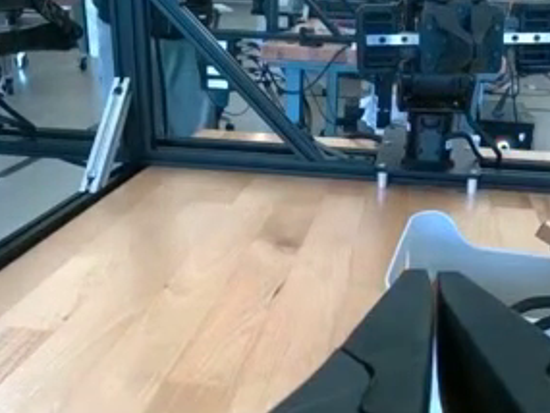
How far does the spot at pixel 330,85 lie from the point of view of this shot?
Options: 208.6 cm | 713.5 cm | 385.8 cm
208.6 cm
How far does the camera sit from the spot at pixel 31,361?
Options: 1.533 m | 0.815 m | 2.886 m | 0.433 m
0.433 m
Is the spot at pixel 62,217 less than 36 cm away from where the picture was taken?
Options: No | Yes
No
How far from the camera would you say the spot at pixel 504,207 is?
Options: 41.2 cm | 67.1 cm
67.1 cm
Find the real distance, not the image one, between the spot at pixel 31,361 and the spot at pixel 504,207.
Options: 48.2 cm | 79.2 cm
48.2 cm
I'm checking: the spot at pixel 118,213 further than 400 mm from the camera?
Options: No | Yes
Yes
